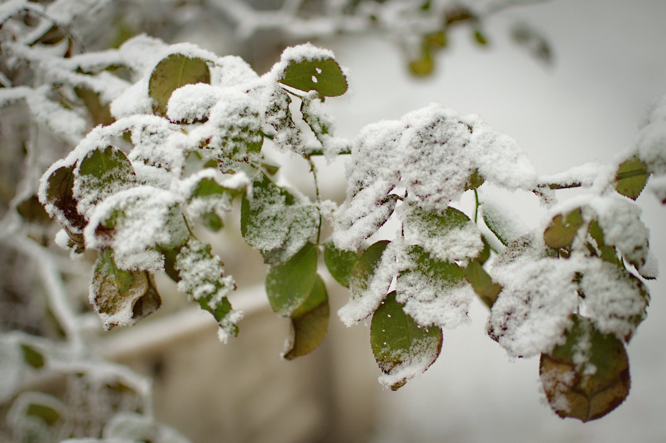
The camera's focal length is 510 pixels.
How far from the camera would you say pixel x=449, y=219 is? 20.5 cm
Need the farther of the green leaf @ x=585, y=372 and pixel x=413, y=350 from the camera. pixel x=413, y=350
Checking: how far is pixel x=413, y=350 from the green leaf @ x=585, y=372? 6.3 cm
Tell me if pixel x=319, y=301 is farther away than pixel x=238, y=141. yes
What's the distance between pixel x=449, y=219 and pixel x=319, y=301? 9.5 cm
